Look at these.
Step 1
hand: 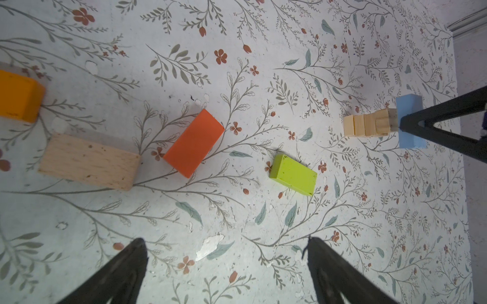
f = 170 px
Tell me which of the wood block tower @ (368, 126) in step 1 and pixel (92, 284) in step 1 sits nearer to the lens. Pixel (92, 284) in step 1
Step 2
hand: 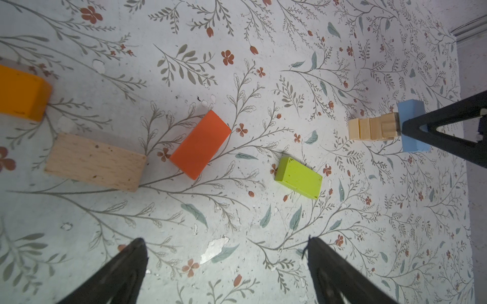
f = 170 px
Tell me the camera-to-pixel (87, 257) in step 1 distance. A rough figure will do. Roughly 5 inches
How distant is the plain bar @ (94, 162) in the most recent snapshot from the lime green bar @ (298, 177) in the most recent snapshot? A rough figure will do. Roughly 8 inches
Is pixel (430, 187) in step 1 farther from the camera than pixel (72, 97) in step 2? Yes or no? Yes
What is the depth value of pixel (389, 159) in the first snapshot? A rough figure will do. Roughly 13 inches
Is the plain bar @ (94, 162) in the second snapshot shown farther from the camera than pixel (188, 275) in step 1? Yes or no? No
